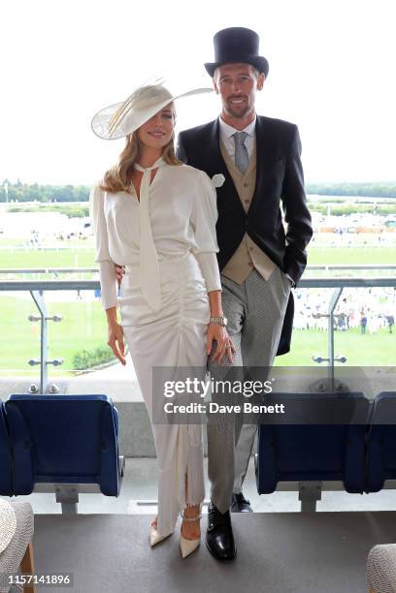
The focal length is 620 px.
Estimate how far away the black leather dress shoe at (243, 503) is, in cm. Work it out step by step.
Edges: (231, 510), (253, 510)
Physical size parallel to the image plane ≈ 8.2 cm
Size in the image = 253 − 231 = 22 px
Distance from the camera = focal length × physical size / size in the image = 620 × 8.2 / 22 = 231.1 cm
